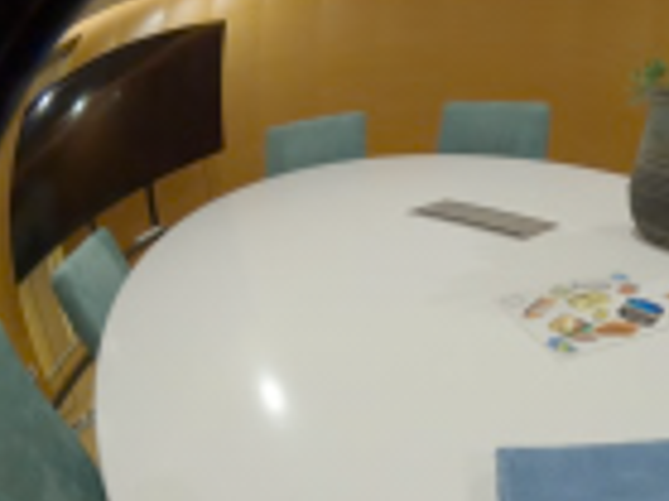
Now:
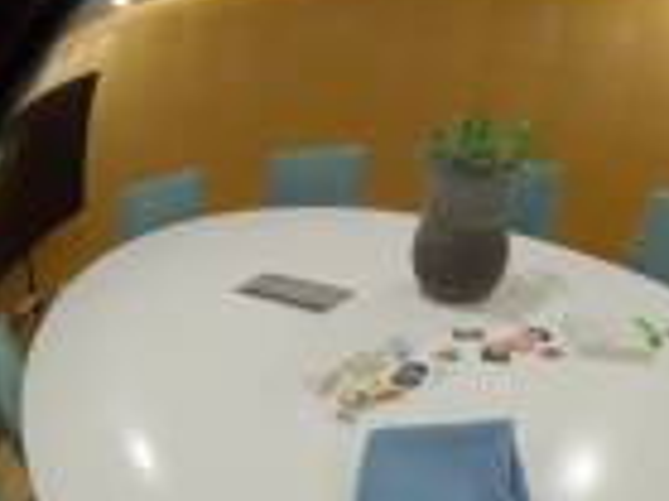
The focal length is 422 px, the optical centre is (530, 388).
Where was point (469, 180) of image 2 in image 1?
out of view
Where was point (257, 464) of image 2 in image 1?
[430, 388]
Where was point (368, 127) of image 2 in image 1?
[543, 94]
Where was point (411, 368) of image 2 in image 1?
[641, 305]
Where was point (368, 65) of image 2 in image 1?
[538, 32]
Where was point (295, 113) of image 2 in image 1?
[463, 74]
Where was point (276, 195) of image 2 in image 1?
[450, 144]
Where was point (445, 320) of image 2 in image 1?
out of view
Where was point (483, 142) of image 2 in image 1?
out of view
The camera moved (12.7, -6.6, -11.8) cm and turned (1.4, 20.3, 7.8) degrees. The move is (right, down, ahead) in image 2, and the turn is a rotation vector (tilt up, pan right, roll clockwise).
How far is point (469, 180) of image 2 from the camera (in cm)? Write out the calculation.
In image 1: out of view, so can't triangulate
Depth ≈ 68.9 cm
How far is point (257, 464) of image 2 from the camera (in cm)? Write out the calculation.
In image 1: (430, 388)
Lens distortion: too large to triangulate
Depth ≈ 43.9 cm
